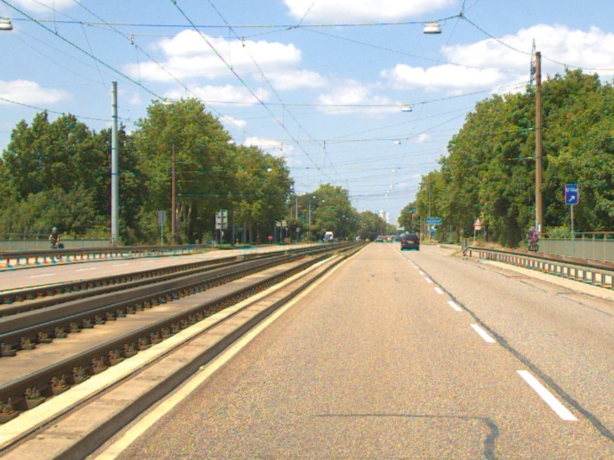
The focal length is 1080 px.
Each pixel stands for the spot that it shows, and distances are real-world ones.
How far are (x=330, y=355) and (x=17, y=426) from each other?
5.10 metres

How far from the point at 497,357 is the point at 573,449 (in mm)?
5324

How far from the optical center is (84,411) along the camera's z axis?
8.33 metres

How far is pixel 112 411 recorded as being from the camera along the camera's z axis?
8.32 m

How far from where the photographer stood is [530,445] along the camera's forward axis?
7.45m

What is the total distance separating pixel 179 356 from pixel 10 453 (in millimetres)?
4923

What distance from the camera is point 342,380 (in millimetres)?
10758

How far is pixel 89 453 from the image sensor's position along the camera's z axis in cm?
714

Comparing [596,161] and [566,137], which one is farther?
[566,137]

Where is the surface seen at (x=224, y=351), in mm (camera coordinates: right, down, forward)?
(-989, 1416, 13331)

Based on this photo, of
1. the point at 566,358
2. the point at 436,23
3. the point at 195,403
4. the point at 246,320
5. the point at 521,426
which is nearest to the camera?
the point at 521,426

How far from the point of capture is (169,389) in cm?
996

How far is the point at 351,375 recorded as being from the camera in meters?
11.1

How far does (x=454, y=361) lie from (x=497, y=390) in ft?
7.35

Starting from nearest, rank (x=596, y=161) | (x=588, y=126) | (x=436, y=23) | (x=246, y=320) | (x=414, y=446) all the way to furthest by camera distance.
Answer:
(x=414, y=446)
(x=246, y=320)
(x=436, y=23)
(x=596, y=161)
(x=588, y=126)

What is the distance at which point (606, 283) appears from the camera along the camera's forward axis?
28584 millimetres

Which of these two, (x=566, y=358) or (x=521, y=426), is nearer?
(x=521, y=426)

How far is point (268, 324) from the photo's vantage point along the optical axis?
55.6 ft

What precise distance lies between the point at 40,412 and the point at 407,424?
2779 mm

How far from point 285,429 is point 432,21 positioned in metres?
27.5

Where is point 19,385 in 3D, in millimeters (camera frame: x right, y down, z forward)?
(-2806, 1451, 10909)

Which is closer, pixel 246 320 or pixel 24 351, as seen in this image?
pixel 24 351

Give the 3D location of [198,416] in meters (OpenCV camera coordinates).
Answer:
(-0.86, 1.42, 8.75)
